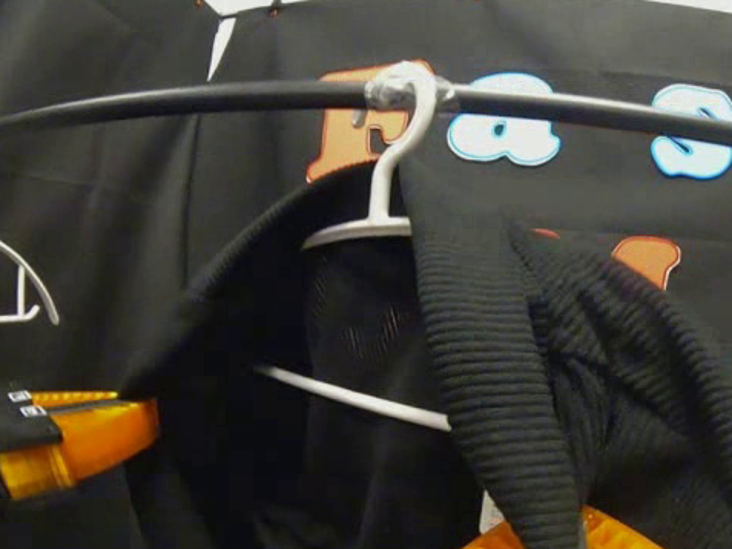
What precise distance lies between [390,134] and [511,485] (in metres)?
1.069

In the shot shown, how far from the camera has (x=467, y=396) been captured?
12.4 cm

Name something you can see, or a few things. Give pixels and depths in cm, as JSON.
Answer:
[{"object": "garment", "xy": [625, 373], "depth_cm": 13.5}]

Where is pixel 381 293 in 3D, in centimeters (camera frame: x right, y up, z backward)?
(0.8, -1.1, -25.6)

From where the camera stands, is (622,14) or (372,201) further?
(622,14)

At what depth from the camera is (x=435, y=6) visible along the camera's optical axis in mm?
1117

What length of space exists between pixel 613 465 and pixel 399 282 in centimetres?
14.8

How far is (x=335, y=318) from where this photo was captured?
27.1 cm

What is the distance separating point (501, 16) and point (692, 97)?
1.751ft

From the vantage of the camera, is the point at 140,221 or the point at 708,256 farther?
the point at 140,221

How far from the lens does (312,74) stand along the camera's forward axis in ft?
3.913

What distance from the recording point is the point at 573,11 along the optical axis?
3.254 feet

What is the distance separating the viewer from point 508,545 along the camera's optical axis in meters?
0.108

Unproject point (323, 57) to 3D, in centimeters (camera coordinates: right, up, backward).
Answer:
(-15.9, 63.3, -119.2)

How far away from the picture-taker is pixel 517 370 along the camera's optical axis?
0.126m

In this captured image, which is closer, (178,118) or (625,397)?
(625,397)

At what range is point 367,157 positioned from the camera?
1.099 m

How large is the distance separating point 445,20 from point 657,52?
542mm
